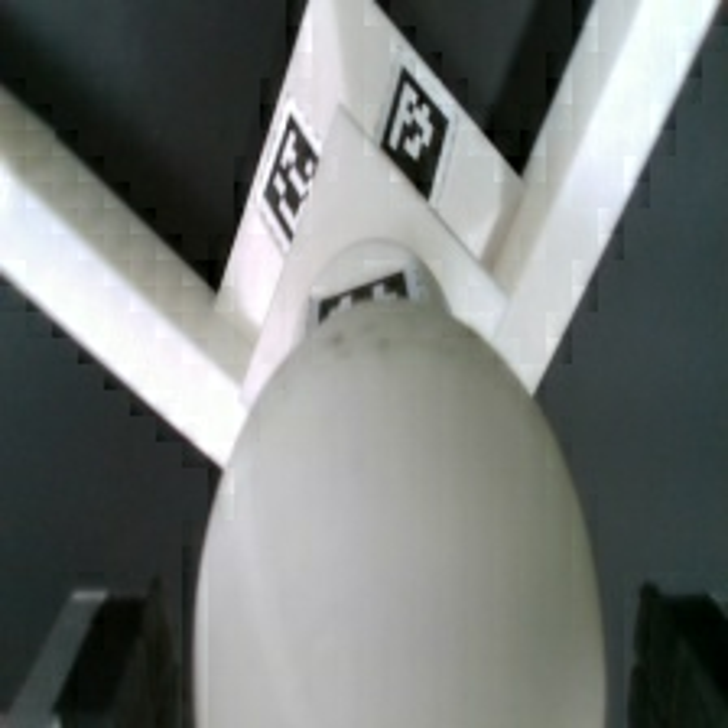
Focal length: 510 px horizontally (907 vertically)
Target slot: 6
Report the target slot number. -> 6
From the camera's point of view, which is nearer: the point at [391, 521] or the spot at pixel [622, 580]? -> That's the point at [391, 521].
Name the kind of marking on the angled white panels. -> Black-and-white square-coded markers
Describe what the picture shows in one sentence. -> A large, smooth, pale rounded object fills the foreground in front of white beams and angled white panels with black-and-white square markers, against a dark background.
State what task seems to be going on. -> Handling a pale rounded object
